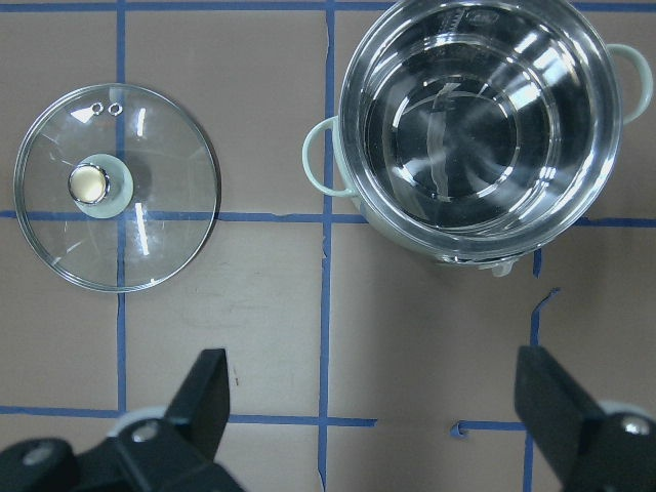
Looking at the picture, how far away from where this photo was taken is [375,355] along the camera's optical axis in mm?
557

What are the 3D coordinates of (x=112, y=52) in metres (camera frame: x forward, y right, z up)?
(0.548, -0.257, 0.219)

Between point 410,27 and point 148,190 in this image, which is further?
point 148,190

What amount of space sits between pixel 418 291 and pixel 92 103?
0.433 meters

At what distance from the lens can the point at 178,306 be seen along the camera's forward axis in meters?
0.561

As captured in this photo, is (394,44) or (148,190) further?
(148,190)

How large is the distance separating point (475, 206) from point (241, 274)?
271 mm

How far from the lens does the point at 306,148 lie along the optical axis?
0.424 meters

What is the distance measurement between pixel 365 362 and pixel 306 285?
0.369 ft

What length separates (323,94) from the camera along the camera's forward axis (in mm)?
543

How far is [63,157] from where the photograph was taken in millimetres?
555

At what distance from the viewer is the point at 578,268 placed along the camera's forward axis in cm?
54.4

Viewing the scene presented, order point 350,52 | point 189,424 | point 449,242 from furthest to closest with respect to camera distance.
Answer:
point 350,52 > point 449,242 > point 189,424

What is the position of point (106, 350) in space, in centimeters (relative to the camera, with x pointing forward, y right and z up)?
(56.7, -27.3, -12.5)

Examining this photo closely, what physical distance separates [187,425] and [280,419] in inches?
19.17

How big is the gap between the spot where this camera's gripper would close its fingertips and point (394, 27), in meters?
0.341

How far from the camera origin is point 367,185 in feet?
1.358

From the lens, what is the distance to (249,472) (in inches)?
22.41

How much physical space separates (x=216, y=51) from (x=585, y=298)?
50.5 cm

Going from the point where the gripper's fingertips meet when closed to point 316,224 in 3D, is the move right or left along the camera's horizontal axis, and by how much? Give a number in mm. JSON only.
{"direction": "left", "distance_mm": 35}

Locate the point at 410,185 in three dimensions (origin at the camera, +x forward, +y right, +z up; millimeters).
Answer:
(502, 77, 62)

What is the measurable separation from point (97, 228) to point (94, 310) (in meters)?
0.097

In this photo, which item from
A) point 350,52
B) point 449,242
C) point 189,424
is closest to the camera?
point 189,424

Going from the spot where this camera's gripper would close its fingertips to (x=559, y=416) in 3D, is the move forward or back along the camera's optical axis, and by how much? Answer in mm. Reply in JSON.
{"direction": "back", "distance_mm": 44}

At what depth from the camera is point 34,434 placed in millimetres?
574

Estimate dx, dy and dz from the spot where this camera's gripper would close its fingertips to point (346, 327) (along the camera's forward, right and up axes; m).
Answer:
(0.397, 0.001, -0.058)
